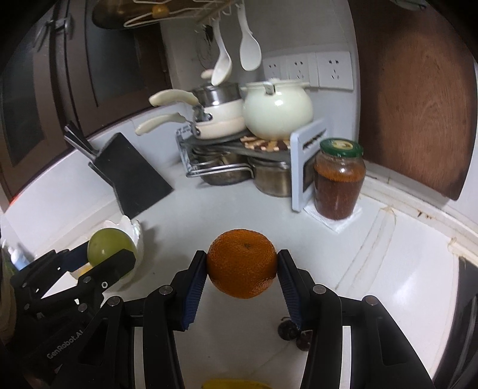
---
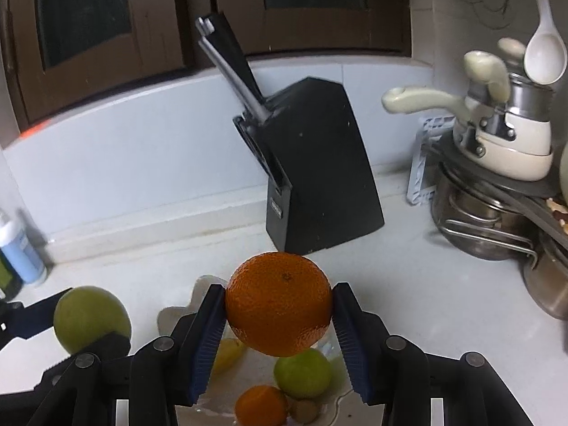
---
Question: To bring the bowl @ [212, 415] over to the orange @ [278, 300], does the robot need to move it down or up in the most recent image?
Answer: up

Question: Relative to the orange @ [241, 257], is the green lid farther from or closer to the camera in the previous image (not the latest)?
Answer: farther

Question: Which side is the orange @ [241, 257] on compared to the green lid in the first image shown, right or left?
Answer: left

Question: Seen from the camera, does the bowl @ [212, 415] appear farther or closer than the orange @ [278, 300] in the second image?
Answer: farther

